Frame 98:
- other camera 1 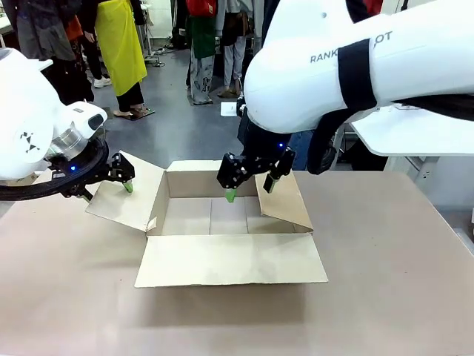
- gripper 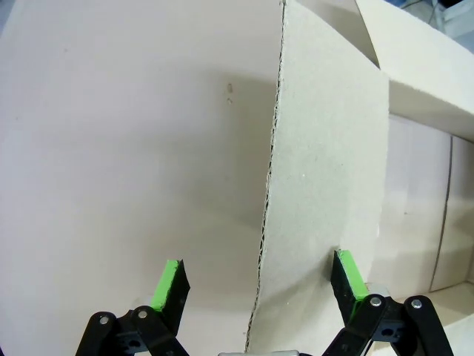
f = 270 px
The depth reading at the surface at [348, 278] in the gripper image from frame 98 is 11 cm.
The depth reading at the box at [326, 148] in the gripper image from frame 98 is 13 cm.
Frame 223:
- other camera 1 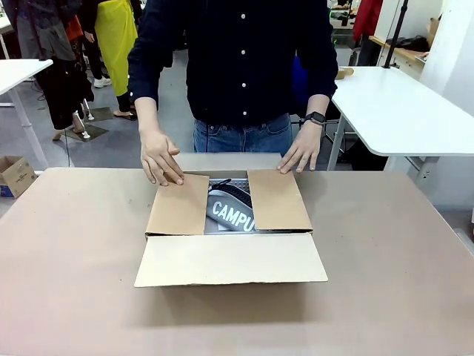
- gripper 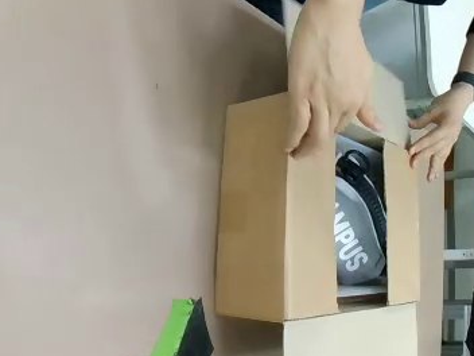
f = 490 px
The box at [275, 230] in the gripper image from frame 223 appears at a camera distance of 51 cm.
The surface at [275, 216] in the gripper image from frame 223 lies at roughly 51 cm from the camera.
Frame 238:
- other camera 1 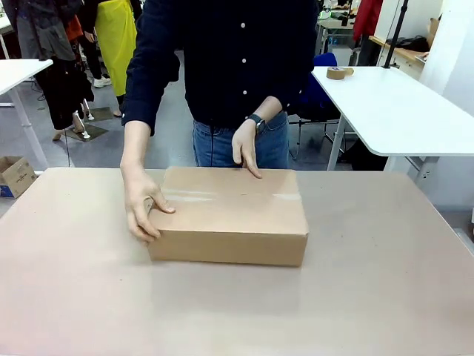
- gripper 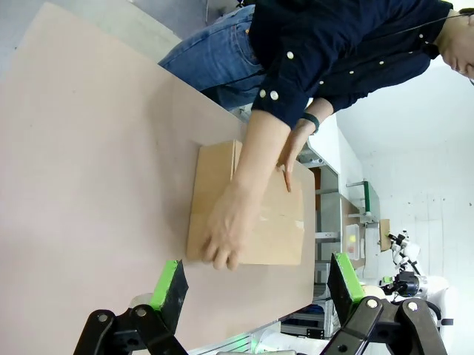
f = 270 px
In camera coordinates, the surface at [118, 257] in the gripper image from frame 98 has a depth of 26 cm.
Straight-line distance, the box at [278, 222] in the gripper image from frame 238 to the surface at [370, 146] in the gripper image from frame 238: 273 cm.
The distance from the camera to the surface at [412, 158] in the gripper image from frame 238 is 291 cm.
